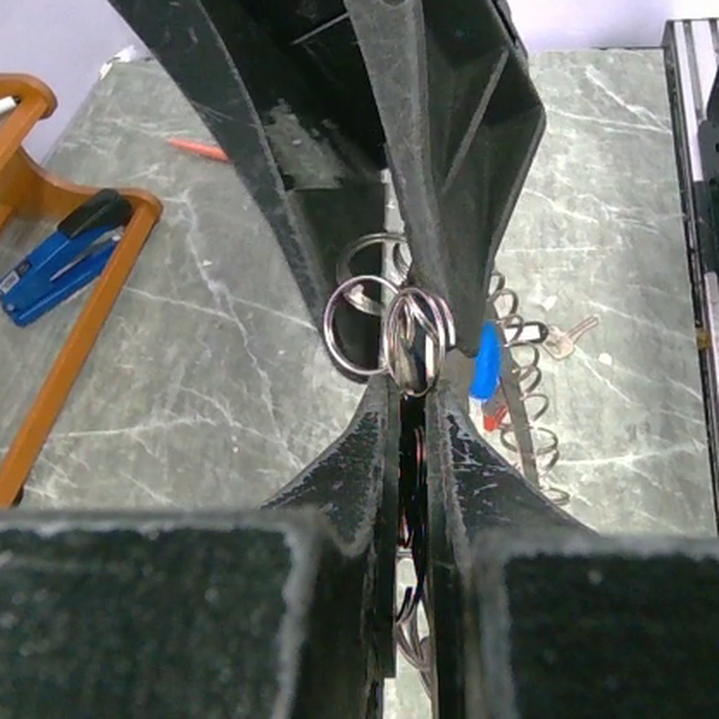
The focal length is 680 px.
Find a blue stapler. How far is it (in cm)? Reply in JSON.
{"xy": [71, 257], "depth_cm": 64.0}
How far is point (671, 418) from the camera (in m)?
0.512
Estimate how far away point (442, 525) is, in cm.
7.5
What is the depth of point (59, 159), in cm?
78.6
